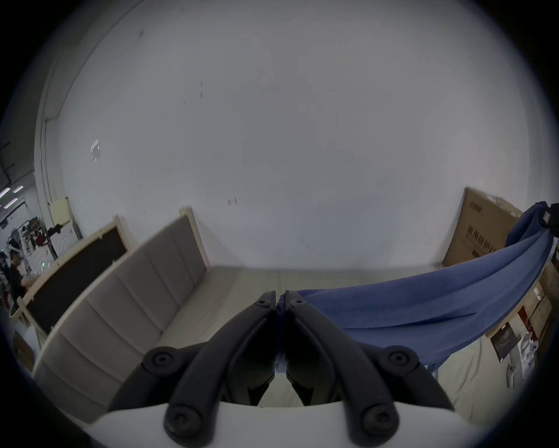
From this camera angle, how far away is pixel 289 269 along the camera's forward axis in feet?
2.791

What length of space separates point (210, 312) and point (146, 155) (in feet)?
3.003

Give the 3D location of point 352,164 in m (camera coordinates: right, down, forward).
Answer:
(0.289, -0.240, 0.589)

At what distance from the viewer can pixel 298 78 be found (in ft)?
1.541

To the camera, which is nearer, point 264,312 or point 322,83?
point 264,312

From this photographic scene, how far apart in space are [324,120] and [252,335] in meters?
0.672

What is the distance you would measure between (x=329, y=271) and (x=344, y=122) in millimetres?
686

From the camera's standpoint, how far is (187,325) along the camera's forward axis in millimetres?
549

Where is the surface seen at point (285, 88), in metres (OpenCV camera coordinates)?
(0.021, -0.522, 0.497)

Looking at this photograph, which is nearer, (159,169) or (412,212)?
(412,212)

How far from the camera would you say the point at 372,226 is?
68.6cm

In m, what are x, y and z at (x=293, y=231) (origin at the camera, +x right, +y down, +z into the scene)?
(0.063, 0.030, 0.764)

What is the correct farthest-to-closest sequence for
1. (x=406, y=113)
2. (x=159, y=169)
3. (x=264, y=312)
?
(x=159, y=169) → (x=406, y=113) → (x=264, y=312)

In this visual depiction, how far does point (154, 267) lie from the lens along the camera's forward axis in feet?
1.745

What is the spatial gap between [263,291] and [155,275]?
1.568 ft

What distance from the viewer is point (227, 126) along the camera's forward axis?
0.595m

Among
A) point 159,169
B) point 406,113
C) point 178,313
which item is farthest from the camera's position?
point 159,169

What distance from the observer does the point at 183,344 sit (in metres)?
0.465

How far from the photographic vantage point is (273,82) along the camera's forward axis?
1.610 ft

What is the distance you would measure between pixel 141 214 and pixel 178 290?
66.6cm

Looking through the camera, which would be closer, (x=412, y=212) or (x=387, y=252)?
(x=412, y=212)

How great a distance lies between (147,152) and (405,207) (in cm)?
137.1

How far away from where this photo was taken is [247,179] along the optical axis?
2.261 ft
